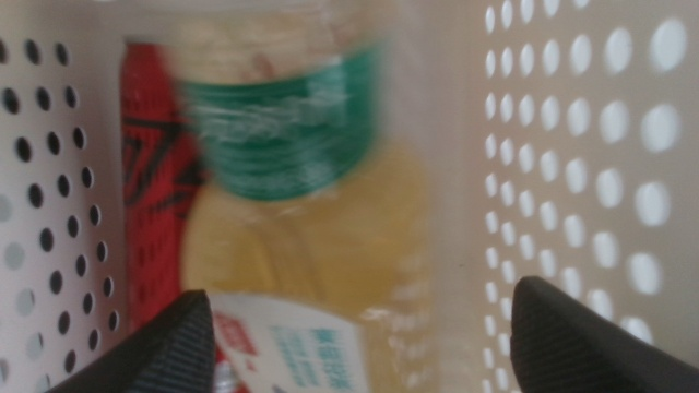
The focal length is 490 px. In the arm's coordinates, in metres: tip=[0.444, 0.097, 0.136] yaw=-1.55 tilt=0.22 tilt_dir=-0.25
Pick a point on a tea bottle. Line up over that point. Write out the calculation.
Tea bottle: pixel (317, 207)
Spot straight below the gripper: (350, 247)
Gap right in the picture ≈ -0.013 m
Gap up in the picture ≈ 0.015 m
Picture right, in the arm's axes = (cos(yaw), sin(yaw)) = (cos(-1.55), sin(-1.55)) = (0.021, -1.000)
Picture up, in the arm's axes = (-sin(yaw), cos(yaw)) = (1.000, 0.021)
Move = gap right · picture right + gap up · picture up = -0.013 · (0.021, -1.000) + 0.015 · (1.000, 0.021) = (0.015, 0.013) m
New position = tip + move = (0.444, 0.097) + (0.015, 0.013) = (0.459, 0.110) m
Distance to move = √(0.015² + 0.013²) = 0.01985 m
Lined up before the move (within 0.02 m)? 0.01985 < 0.02, so yes
